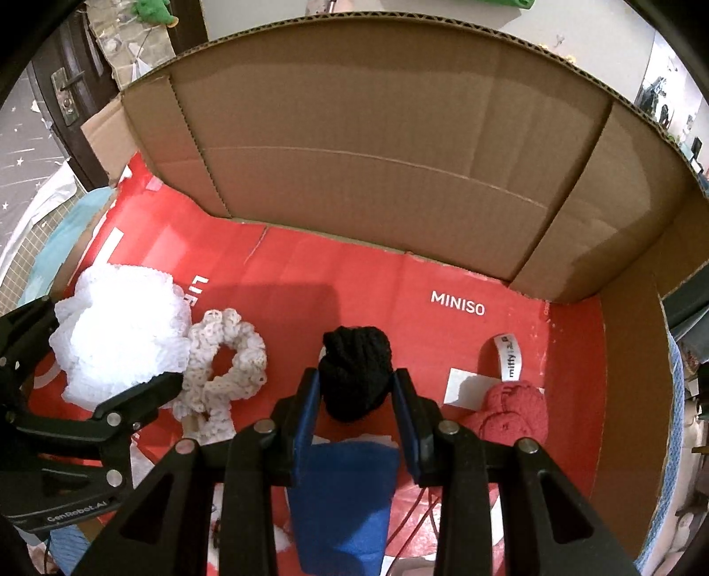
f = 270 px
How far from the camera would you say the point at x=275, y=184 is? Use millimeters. 149
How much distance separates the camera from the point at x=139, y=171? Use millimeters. 141
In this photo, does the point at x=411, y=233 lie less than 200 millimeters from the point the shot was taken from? Yep.
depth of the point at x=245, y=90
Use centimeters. 9.2
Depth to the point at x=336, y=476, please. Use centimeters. 10.6
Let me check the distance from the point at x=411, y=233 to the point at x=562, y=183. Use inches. 3.6
